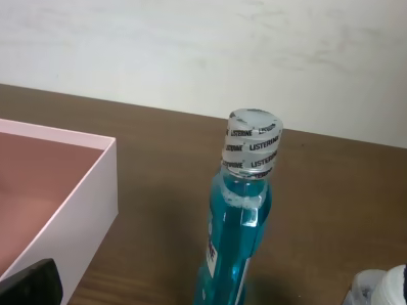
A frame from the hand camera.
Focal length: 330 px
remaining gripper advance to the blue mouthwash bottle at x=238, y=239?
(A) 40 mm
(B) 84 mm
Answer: B
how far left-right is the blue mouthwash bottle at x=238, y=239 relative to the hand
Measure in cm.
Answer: Right 1.0 cm
